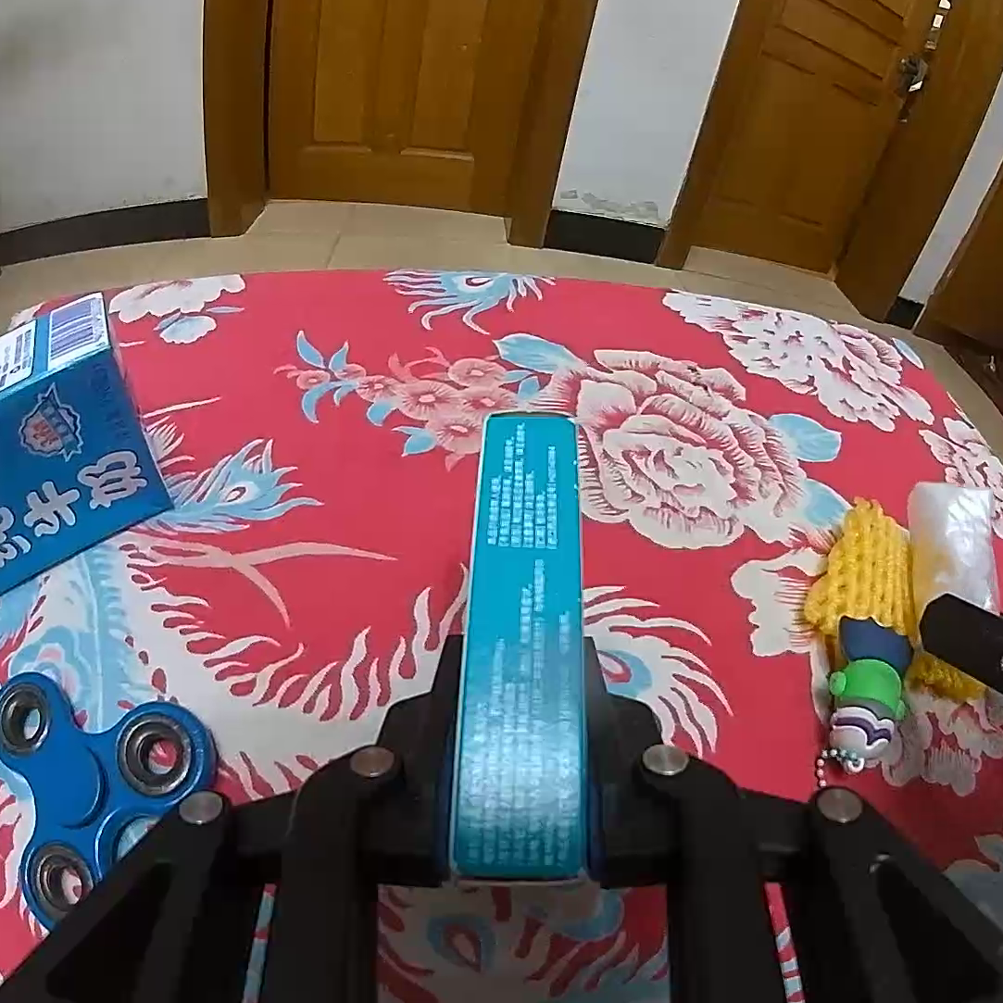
- estimated width of the teal carton seen at (520, 720) (centimeters): 1.8
- lens-to-teal carton seen at (520, 720) distance (centimeters): 8.0
